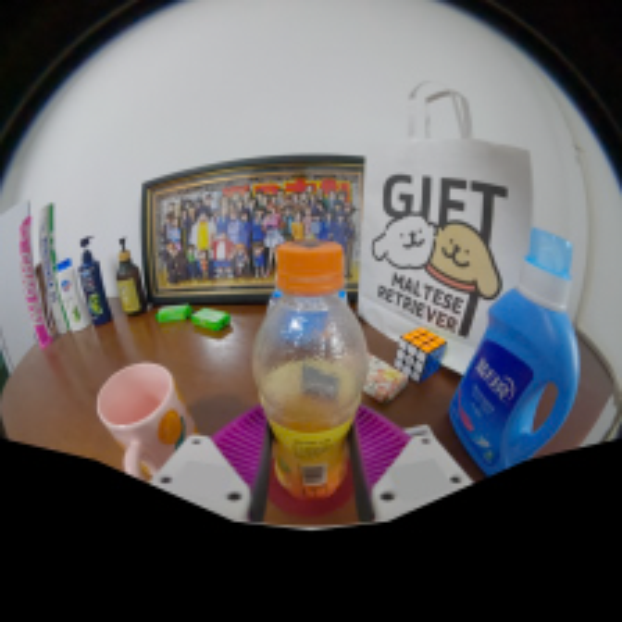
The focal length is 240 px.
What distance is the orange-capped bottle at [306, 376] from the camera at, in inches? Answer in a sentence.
The distance between the lens and the orange-capped bottle at [306, 376] is 3.8 inches.
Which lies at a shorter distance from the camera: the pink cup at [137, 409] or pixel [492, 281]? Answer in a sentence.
Out of the pink cup at [137, 409] and pixel [492, 281], closest to the camera is the pink cup at [137, 409].
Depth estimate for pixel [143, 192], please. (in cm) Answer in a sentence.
Pixel [143, 192] is at a depth of 47.7 centimeters.
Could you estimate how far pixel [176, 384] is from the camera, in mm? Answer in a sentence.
The z-distance from the camera to pixel [176, 384] is 317 millimeters.
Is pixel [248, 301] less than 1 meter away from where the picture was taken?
Yes.
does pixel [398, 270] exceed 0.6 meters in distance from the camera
No.
